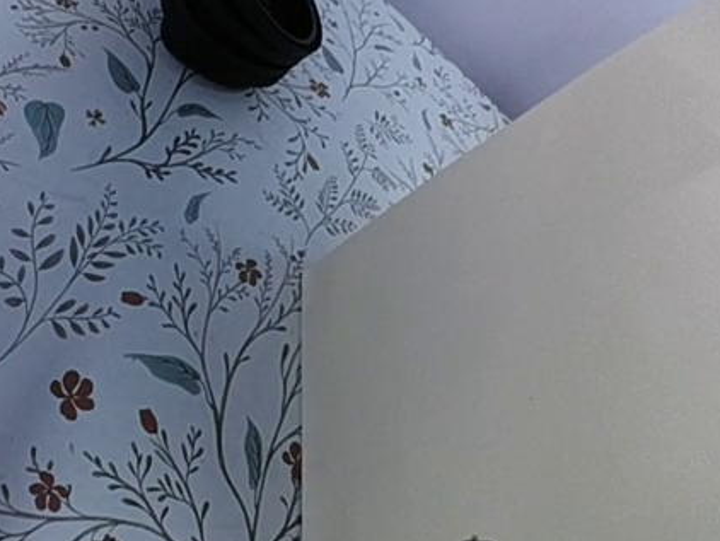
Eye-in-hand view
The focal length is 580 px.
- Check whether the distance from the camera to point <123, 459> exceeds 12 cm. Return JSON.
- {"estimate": true}
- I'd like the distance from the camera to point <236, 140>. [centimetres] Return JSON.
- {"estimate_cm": 30.1}
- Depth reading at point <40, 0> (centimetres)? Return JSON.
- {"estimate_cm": 25.1}
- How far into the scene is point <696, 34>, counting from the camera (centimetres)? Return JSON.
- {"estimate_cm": 16.2}
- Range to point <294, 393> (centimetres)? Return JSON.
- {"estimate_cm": 24.6}
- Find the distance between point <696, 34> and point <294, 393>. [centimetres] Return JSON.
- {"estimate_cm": 21.0}
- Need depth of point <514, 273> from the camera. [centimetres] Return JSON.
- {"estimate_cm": 18.8}
